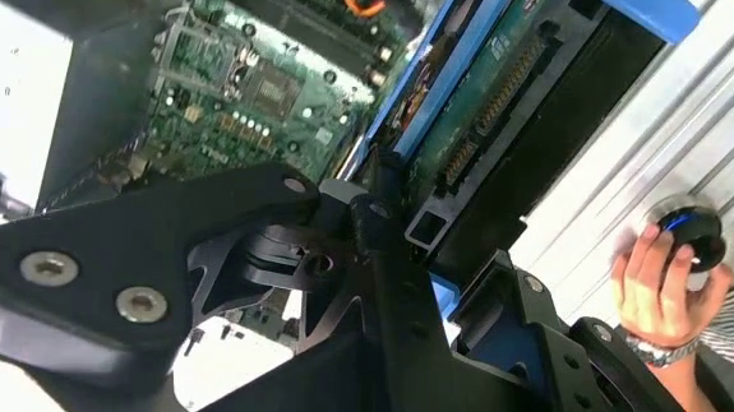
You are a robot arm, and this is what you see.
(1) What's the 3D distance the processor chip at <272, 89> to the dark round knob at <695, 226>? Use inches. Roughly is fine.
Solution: 16 inches.
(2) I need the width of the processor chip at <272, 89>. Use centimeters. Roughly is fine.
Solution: 4 centimeters.
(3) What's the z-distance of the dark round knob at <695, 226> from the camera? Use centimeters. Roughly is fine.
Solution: 46 centimeters.
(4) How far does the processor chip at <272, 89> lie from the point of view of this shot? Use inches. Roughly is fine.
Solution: 17 inches.
